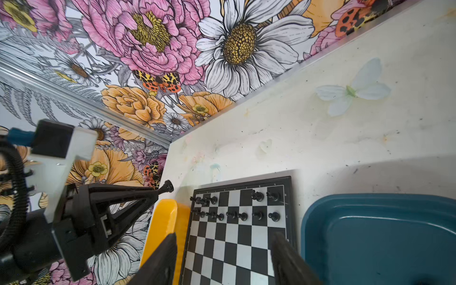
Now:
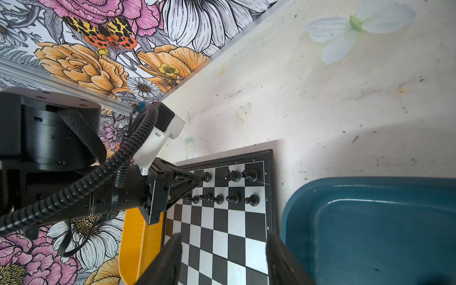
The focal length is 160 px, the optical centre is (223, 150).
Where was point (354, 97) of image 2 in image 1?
[352, 141]
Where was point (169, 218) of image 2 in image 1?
[192, 234]
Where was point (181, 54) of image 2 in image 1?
[213, 98]
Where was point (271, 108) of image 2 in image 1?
[288, 144]
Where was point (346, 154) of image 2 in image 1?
[349, 182]
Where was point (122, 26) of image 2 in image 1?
[173, 78]
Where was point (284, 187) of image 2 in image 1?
[300, 207]
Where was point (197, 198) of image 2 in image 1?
[222, 216]
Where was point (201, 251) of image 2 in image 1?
[225, 264]
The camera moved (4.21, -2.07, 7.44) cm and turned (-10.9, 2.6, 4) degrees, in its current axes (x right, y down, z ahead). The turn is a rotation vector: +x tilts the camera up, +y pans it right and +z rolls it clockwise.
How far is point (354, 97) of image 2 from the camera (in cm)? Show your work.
In image 1: (352, 141)
Lens distortion: small
Without the rotation = (352, 141) rotated by (10.9, -2.6, -4) degrees = (343, 102)
Parallax in x = 343 - 354 = -11 px
Pixels from centre = 343 - 223 = 120 px
Depth = (focal length × move right - pixels from centre × move ahead) / parallax = (160 × 4.21 - 120 × 7.44) / (-11) = (673.6 - 892.8) / (-11) = -219.2 / (-11) = 19.9 cm
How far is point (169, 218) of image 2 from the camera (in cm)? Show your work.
In image 1: (192, 234)
Lens distortion: small, but non-square pixels can throw off triangulation
Depth ≈ 40.3 cm
